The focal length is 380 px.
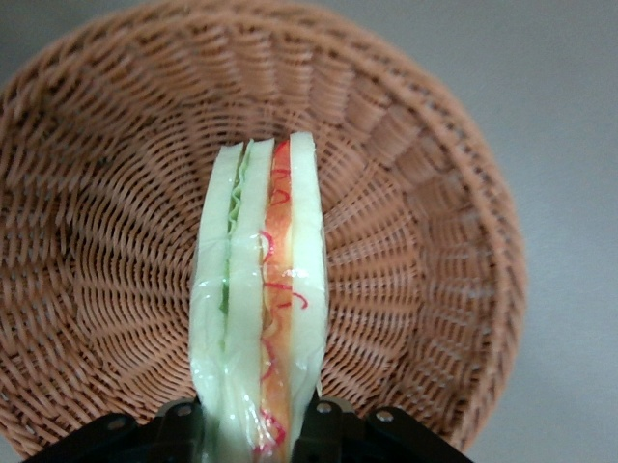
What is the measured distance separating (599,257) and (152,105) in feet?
0.932

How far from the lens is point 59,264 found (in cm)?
22.5

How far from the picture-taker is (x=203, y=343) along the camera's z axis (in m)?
0.122

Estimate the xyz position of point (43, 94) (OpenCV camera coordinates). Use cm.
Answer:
(-12.2, -6.5, 17.0)

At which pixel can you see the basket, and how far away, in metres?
(105, 241), 0.224 metres

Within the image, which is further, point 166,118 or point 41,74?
point 166,118

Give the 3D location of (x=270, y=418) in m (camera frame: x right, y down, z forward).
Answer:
(-0.013, 0.056, 0.116)

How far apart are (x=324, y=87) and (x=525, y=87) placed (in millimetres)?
124

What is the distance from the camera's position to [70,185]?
0.692ft

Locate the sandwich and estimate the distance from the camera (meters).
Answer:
(262,290), 0.126 meters

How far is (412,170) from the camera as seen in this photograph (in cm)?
19.7

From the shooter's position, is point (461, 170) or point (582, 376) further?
point (582, 376)

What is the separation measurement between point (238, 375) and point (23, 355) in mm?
171

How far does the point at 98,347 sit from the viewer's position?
0.239 m

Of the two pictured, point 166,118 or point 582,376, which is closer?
point 166,118

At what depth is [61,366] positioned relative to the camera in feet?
0.743

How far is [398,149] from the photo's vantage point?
193mm

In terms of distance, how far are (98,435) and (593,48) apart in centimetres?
29.4

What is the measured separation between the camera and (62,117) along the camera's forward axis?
0.600ft
